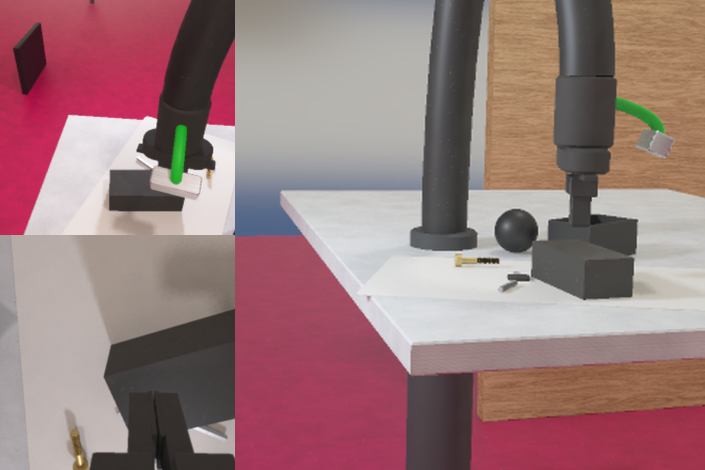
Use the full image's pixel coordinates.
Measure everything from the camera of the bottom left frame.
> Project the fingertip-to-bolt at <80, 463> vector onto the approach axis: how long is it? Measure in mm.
50
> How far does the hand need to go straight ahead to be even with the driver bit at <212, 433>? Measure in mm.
55
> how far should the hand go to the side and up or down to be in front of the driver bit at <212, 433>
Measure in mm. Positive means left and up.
[-63, -84]
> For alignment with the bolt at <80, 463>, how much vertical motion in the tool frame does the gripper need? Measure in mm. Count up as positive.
-118
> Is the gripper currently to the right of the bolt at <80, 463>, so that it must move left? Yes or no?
Yes.
